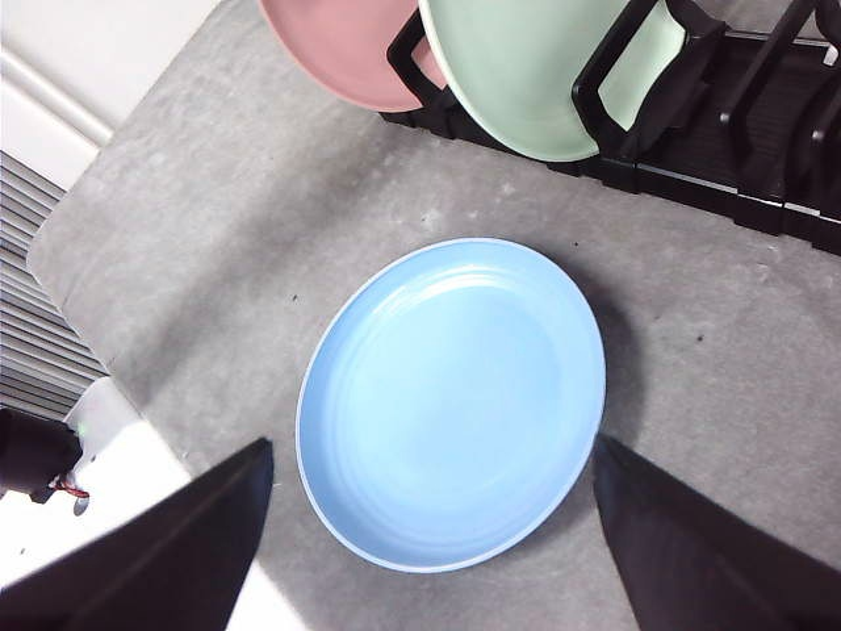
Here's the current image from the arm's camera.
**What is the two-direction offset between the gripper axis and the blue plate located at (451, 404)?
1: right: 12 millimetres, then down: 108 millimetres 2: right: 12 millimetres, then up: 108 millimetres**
1

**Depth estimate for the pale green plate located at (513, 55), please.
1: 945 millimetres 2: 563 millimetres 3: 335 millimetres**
3

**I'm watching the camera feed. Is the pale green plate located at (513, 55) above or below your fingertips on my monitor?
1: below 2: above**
2

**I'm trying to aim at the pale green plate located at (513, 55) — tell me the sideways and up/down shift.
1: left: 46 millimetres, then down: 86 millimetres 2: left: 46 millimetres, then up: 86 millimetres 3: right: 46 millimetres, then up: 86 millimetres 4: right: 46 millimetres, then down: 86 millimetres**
3

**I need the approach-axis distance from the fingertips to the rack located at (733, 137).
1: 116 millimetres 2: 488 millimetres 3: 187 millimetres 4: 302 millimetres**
3

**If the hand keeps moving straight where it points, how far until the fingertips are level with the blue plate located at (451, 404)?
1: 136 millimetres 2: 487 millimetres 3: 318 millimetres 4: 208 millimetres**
4

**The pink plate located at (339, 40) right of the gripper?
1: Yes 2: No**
2

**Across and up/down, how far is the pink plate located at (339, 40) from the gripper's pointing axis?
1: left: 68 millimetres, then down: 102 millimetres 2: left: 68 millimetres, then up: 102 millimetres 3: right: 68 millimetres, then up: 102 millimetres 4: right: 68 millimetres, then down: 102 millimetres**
2

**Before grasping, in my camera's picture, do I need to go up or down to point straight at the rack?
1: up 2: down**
1

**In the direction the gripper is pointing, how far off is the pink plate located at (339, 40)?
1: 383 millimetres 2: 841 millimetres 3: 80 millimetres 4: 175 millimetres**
1

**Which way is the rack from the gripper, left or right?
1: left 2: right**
2

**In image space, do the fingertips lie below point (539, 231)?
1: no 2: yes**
2

